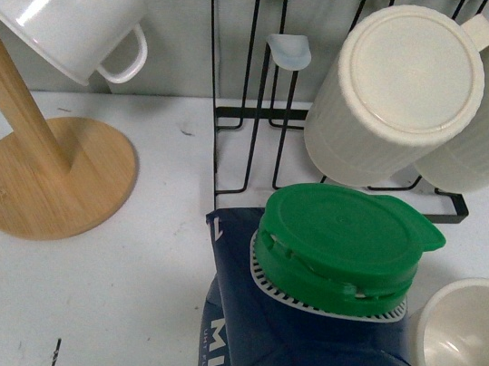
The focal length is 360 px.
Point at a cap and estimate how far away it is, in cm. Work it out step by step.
Location: (344, 236)
Endpoints: (256, 234), (417, 266)
Span in the image = √((417 - 256)² + (266 - 234)²) = 164 px
Physical span ≈ 3.2 cm
Distance = focal length · physical span / span in the image = 360 · 3.2 / 164 = 7.0 cm
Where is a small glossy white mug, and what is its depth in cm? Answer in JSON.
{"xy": [68, 28], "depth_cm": 19.9}
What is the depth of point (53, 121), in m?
0.323
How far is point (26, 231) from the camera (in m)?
0.267
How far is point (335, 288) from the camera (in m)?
0.068
